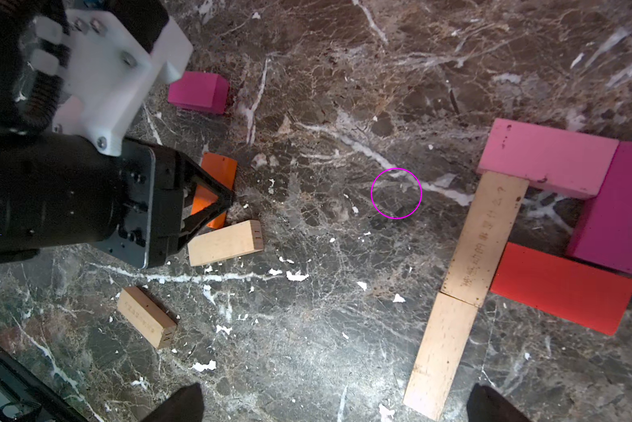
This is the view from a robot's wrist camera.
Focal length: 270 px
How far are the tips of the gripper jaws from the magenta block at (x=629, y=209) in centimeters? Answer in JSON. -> {"answer_cm": 17.3}
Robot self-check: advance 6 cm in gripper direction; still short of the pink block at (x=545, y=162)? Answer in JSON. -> {"answer": true}
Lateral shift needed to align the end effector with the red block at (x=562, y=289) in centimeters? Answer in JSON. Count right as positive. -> {"right_cm": 12.6}
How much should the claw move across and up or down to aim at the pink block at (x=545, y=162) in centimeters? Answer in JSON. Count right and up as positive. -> {"right_cm": 11.9, "up_cm": 5.7}
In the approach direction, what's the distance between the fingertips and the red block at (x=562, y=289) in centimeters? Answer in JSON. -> {"answer_cm": 6.3}
